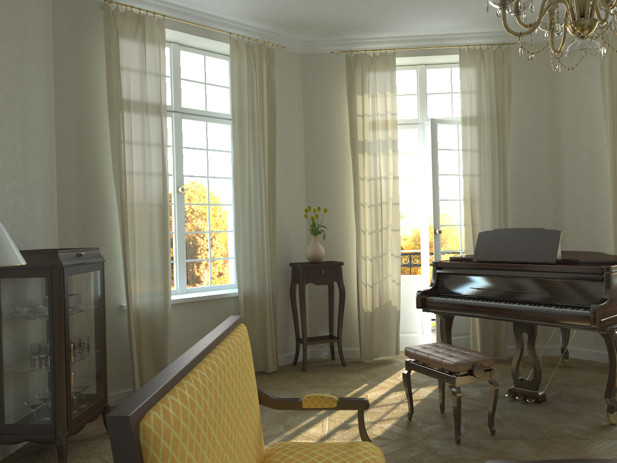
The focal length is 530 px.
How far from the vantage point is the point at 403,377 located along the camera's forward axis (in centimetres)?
408

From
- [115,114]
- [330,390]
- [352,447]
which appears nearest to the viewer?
[352,447]

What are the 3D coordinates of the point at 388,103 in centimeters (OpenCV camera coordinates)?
(89, -142, 594)

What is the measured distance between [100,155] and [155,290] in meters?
1.25

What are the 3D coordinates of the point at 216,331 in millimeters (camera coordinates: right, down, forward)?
(-353, 382, 2037)

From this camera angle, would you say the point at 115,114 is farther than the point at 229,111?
No

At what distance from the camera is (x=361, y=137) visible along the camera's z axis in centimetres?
591

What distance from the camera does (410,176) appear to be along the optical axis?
6369 mm

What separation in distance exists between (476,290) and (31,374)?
3.40 m

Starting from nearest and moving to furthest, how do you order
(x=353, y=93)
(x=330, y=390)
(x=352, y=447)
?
(x=352, y=447)
(x=330, y=390)
(x=353, y=93)

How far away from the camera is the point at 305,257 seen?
6.11 m

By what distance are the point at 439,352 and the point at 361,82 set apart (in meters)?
3.23

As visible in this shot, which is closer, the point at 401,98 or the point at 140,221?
the point at 140,221

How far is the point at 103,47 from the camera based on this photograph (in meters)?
4.63

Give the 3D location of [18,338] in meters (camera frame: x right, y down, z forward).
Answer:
(-1.82, 0.67, 3.36)

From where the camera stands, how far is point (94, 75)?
15.0 feet

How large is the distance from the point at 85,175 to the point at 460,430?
354 cm

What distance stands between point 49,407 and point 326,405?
1974 mm

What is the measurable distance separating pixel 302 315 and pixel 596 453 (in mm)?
2923

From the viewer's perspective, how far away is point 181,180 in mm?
5416

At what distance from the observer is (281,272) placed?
19.3 feet

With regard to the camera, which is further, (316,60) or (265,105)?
(316,60)

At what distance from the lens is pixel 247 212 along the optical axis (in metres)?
5.42
